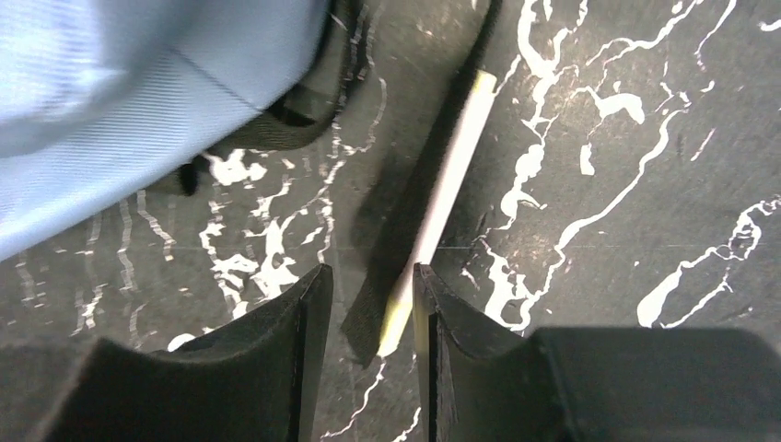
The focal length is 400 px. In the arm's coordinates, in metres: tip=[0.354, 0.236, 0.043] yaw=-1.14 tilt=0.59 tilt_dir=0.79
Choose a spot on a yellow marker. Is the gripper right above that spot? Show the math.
Yellow marker: at (475, 110)
Where the gripper would land: (384, 249)
Offset right in the image: about 0.034 m
Offset up in the image: about 0.058 m
Image right, in the arm's axes = (cos(yaw), sin(yaw)) = (cos(-1.14), sin(-1.14)) = (0.418, -0.909)
Image up, in the arm's axes = (-sin(yaw), cos(yaw)) = (0.909, 0.418)
Move = offset right * image right + offset up * image up = 0.034 * (0.418, -0.909) + 0.058 * (0.909, 0.418) = (0.067, -0.007) m
Goal = tip + move = (0.354, 0.236) + (0.067, -0.007) = (0.421, 0.229) m
Distance to move = sqrt(0.067^2 + (-0.007)^2) = 0.067 m
Lined up (within 0.02 m)? 0.067 >= 0.02, so no
